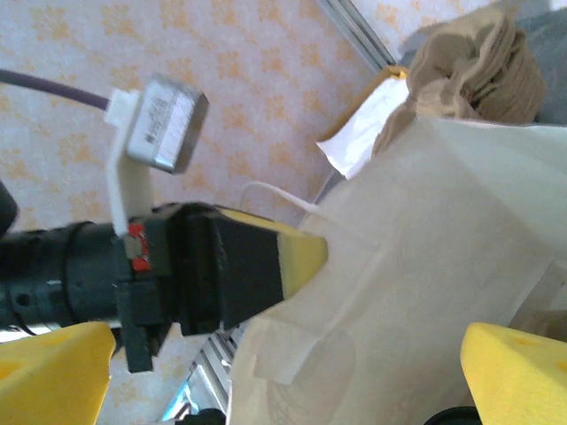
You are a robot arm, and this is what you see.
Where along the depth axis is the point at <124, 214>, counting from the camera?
I'd say 15.8cm.
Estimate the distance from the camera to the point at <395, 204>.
23.0cm or so.
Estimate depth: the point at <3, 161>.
51.8cm from the camera.
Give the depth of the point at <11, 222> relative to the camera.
15.9cm from the camera.
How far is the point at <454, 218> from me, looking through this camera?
It's roughly 24.8cm from the lens.
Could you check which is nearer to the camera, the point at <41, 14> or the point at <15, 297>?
The point at <15, 297> is in front.
